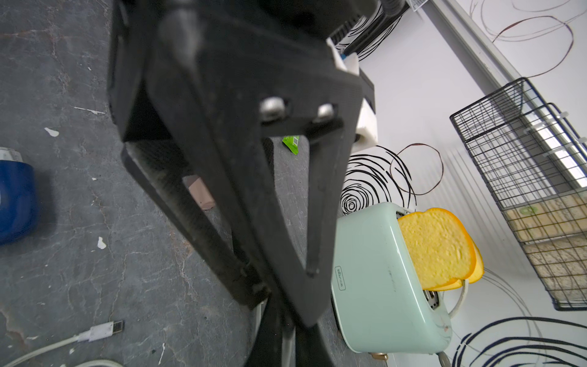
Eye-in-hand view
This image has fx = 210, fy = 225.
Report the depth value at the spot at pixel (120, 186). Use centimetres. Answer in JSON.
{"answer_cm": 23.1}
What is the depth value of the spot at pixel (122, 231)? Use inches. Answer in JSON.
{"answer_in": 8.5}
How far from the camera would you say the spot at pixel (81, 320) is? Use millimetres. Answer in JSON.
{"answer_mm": 174}
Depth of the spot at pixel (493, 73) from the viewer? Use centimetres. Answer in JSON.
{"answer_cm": 41.3}
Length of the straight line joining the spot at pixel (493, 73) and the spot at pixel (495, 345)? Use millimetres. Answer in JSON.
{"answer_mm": 488}
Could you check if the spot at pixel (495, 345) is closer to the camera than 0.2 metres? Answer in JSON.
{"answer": false}
